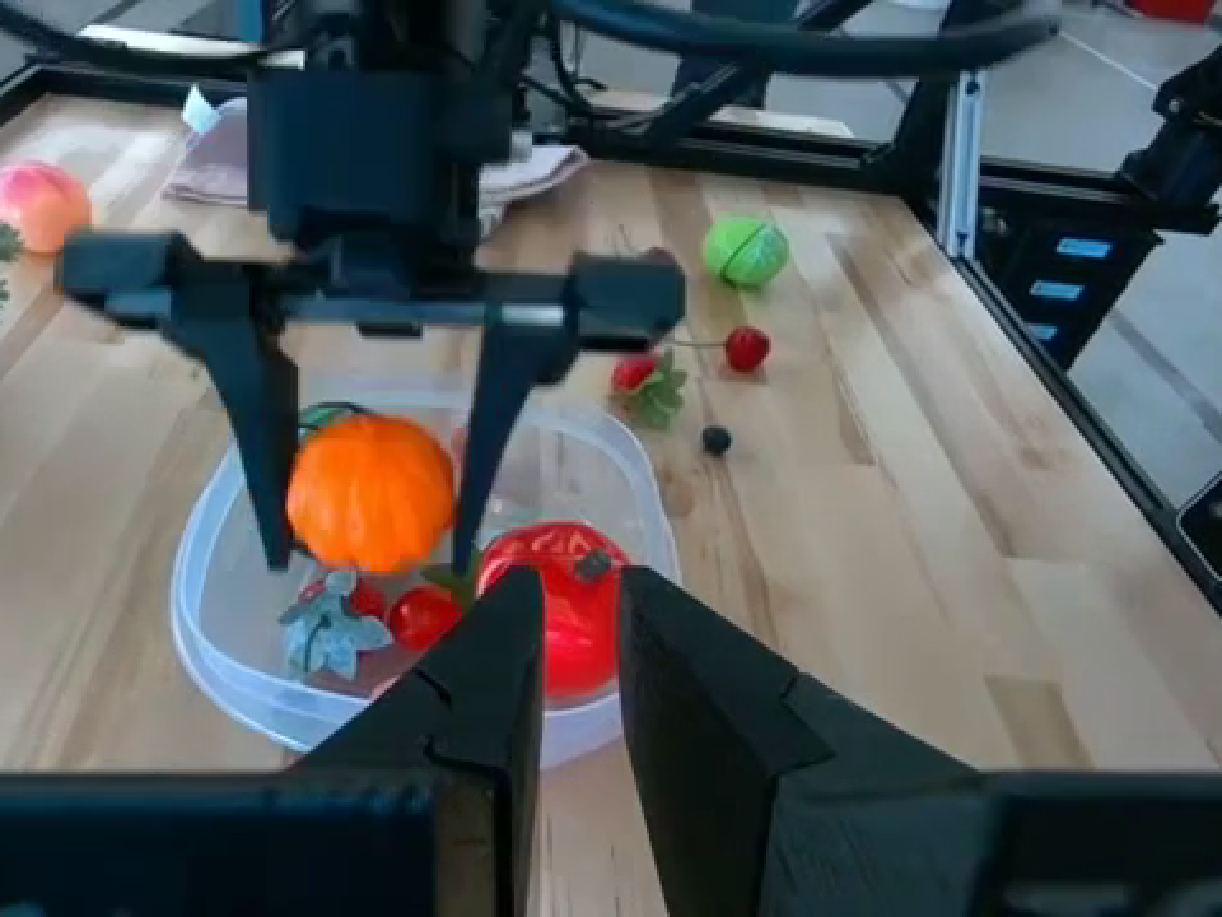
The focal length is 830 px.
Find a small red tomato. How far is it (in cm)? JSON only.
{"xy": [423, 615], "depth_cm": 27.2}
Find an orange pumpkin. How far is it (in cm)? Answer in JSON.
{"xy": [372, 472], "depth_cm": 23.6}
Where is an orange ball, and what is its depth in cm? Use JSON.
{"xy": [39, 202], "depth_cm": 48.3}
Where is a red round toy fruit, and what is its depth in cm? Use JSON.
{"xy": [576, 561], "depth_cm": 27.5}
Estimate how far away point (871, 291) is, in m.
0.583
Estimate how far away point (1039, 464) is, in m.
0.449
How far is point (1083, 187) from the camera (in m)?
0.733
